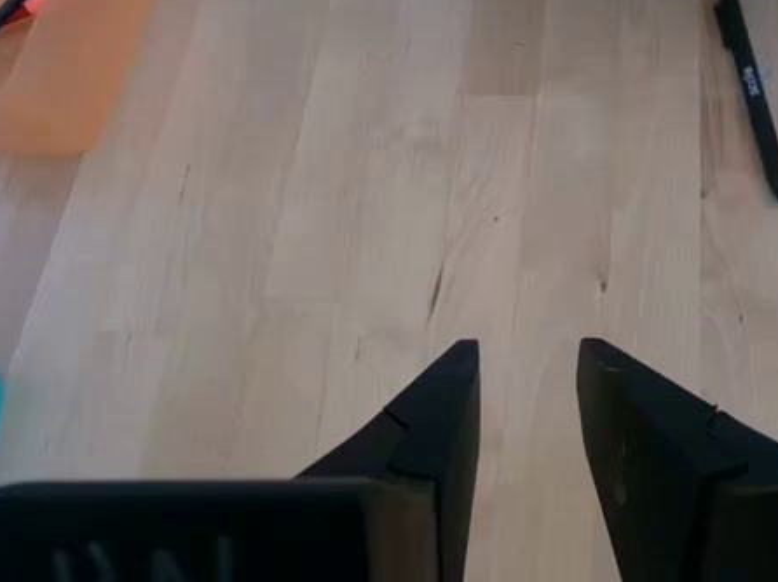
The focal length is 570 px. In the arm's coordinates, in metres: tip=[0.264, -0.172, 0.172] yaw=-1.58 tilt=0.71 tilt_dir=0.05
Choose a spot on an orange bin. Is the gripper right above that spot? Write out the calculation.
Orange bin: pixel (28, 100)
Spot straight below the gripper: (514, 443)
Offset right in the image ≈ -0.265 m
Offset up in the image ≈ 0.179 m
Image right, in the arm's axes = (cos(yaw), sin(yaw)) = (cos(-1.58), sin(-1.58)) = (-0.009, -1.000)
Image up, in the arm's axes = (-sin(yaw), cos(yaw)) = (1.000, -0.009)
Move = offset right · image right + offset up · image up = -0.265 · (-0.009, -1.000) + 0.179 · (1.000, -0.009) = (0.181, 0.263) m
Goal = tip + move = (0.264, -0.172) + (0.181, 0.263) = (0.445, 0.091) m
Length of the move = √(0.181² + 0.263²) = 0.319 m
Lined up (within 0.02 m)? 0.319 ≥ 0.02, so no
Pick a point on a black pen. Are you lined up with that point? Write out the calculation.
Black pen: pixel (731, 16)
Spot straight below the gripper: (514, 443)
Offset right in the image ≈ 0.136 m
Offset up in the image ≈ 0.243 m
Image right, in the arm's axes = (cos(yaw), sin(yaw)) = (cos(-1.58), sin(-1.58)) = (-0.009, -1.000)
Image up, in the arm's axes = (-sin(yaw), cos(yaw)) = (1.000, -0.009)
Move = offset right · image right + offset up · image up = 0.136 · (-0.009, -1.000) + 0.243 · (1.000, -0.009) = (0.242, -0.138) m
Goal = tip + move = (0.264, -0.172) + (0.242, -0.138) = (0.506, -0.310) m
Length of the move = √(0.242² + (-0.138)²) = 0.279 m
Lined up (within 0.02 m)? 0.279 ≥ 0.02, so no
